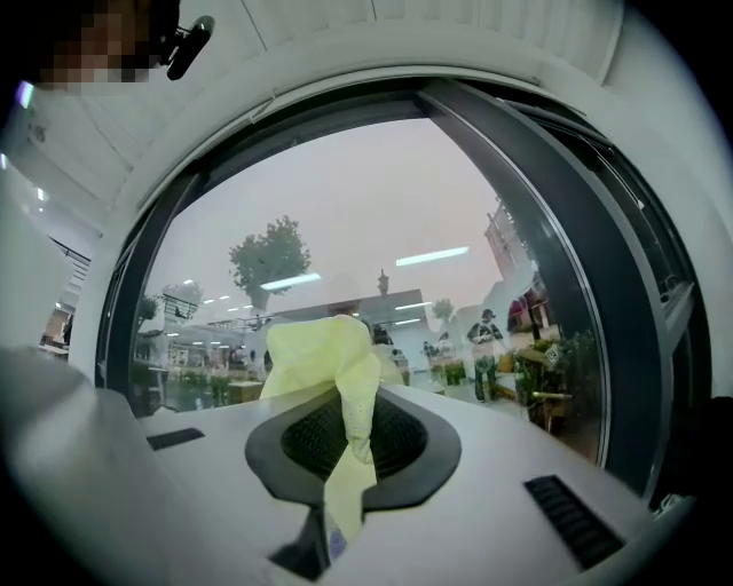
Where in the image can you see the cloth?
(325, 364)

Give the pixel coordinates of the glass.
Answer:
(377, 216)

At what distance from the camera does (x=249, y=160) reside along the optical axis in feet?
2.968

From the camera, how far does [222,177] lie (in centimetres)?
93.6
